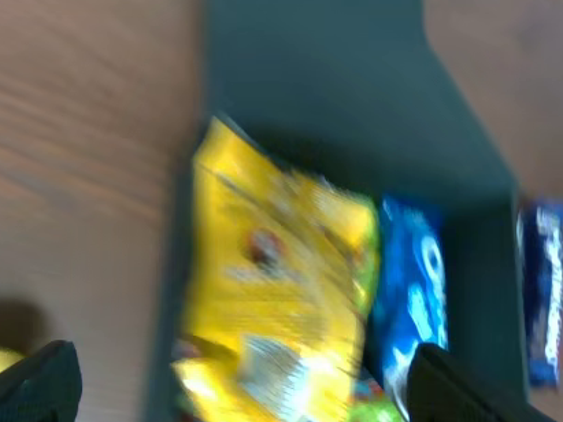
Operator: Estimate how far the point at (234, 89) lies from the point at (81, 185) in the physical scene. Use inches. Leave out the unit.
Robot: 4.9
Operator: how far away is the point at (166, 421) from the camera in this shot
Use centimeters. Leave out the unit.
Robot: 24.9
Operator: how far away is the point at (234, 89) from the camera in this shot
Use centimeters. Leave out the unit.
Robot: 31.3
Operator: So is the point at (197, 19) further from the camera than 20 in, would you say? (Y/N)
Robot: N
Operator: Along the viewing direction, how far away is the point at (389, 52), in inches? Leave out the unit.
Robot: 14.1
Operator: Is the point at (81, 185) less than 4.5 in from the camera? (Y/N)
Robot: N
